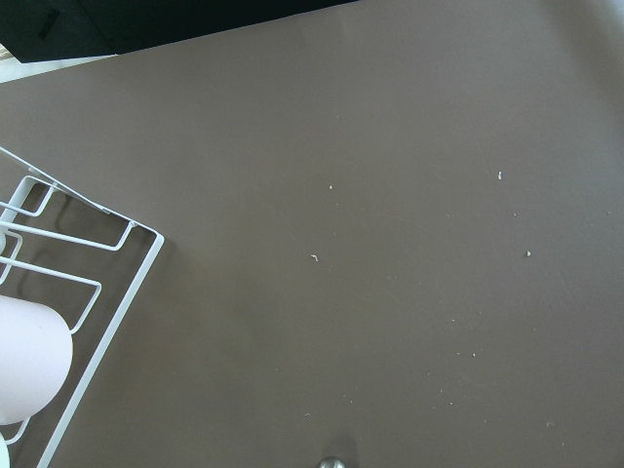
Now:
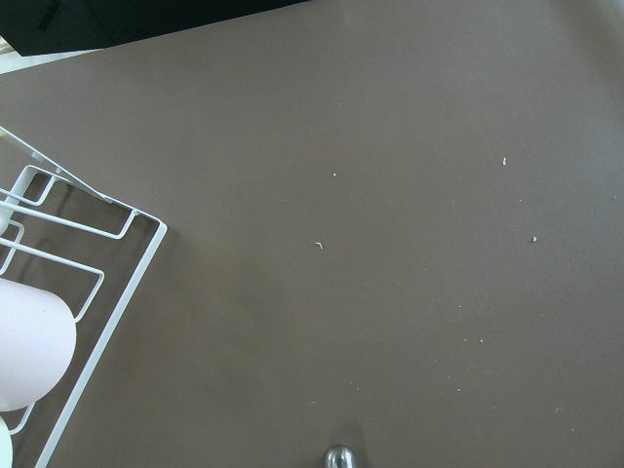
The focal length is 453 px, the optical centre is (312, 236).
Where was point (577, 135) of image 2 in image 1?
[573, 149]
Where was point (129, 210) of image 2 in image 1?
[126, 221]
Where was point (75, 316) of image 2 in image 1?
[72, 327]
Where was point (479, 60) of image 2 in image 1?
[476, 74]
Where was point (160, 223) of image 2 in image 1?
[157, 235]
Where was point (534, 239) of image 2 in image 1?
[528, 254]
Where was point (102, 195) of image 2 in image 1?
[100, 206]
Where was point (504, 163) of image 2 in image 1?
[499, 177]
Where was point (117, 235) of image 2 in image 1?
[114, 247]
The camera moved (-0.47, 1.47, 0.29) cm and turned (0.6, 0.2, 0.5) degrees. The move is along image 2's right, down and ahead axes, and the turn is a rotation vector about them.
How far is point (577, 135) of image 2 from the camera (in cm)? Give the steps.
In image 1: (573, 149)
Lens distortion: small
With the camera's turn undone = (573, 149) rotated by (-0.6, -0.2, -0.5) degrees = (570, 152)
Disparity in y = 152 - 135 = 17 px
Pixels from centre = 152 - 236 = -84 px
Depth = (focal length * move down - pixels from centre * move ahead) / disparity = (453 * 1.47 - (-84) * 0.29) / 17 = (665.91 - (-24.36)) / 17 = 690.27 / 17 = 40.6 cm
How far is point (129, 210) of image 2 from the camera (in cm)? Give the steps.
In image 1: (126, 221)
Lens distortion: small
With the camera's turn undone = (126, 221) rotated by (-0.6, -0.2, -0.5) degrees = (124, 227)
Disparity in y = 227 - 210 = 17 px
Pixels from centre = 227 - 236 = -9 px
Depth = (focal length * move down - pixels from centre * move ahead) / disparity = (453 * 1.47 - (-9) * 0.29) / 17 = (665.91 - (-2.61)) / 17 = 668.52 / 17 = 39.3 cm
